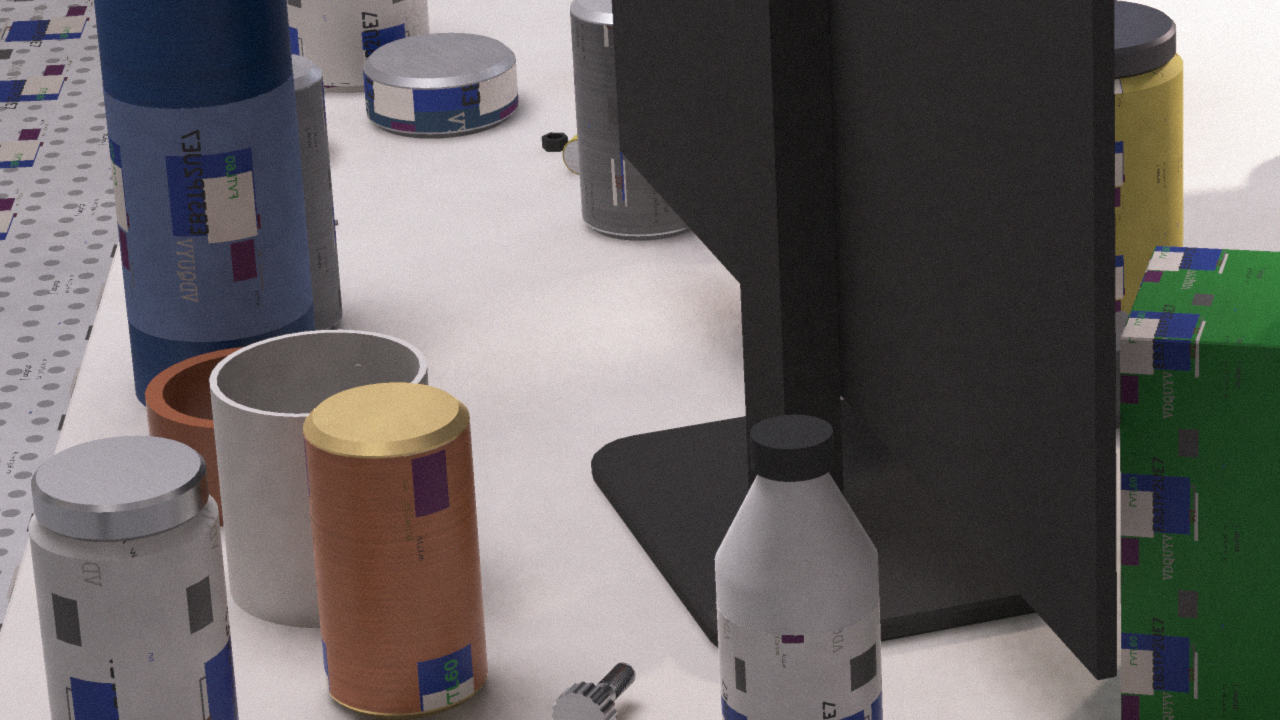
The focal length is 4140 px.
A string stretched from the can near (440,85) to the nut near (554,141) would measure 0.07 meters.
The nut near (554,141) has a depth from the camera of 2.25 meters.
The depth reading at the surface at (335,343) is 1.78 meters.
